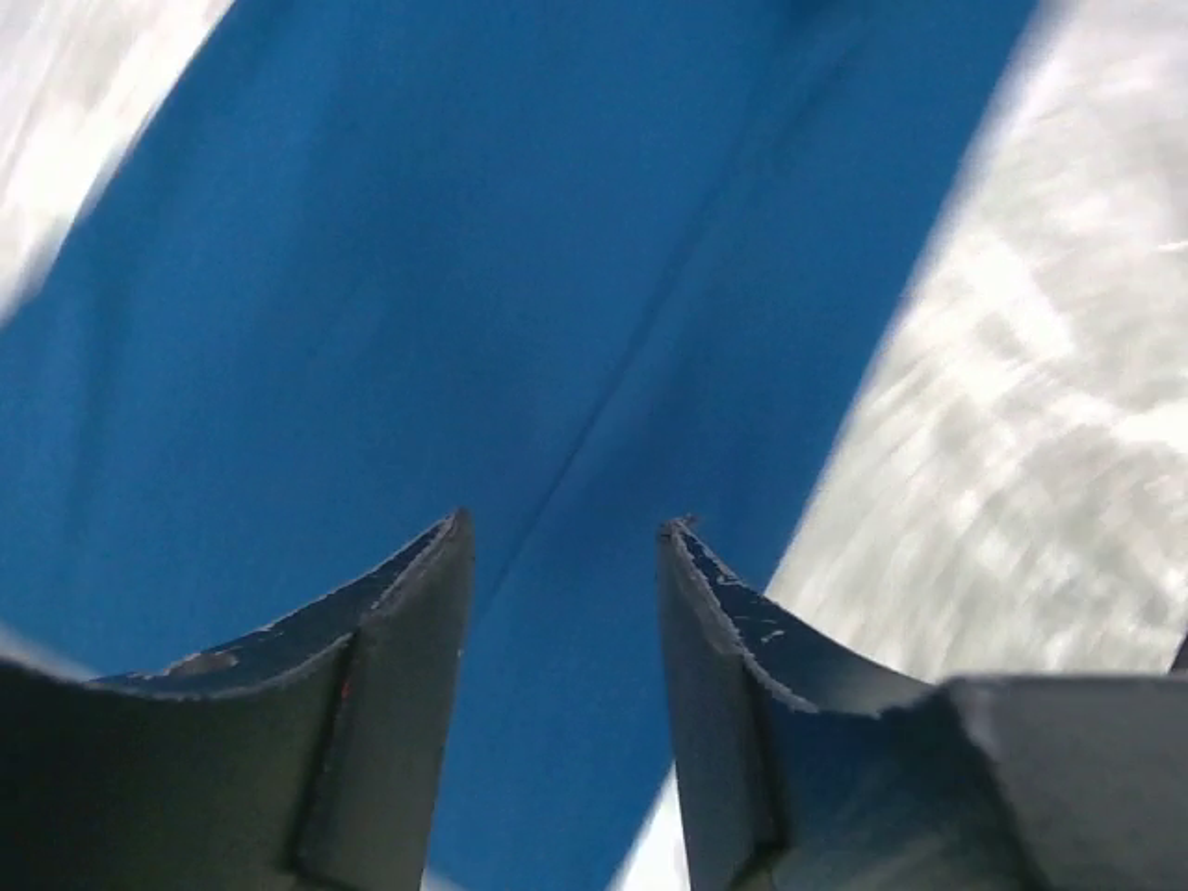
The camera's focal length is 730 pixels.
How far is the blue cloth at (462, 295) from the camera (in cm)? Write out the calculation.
Actual size ≈ 31.3 cm
Opposite edges: (147, 131), (814, 479)
Size in pixels = √((814 - 147)² + (479 - 131)²) = 752 px
Depth = focal length × actual size / size in pixels = 730 × 31.3 / 752 = 30.4 cm
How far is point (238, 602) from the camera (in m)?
0.287
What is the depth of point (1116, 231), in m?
0.330
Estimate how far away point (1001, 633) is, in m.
0.311
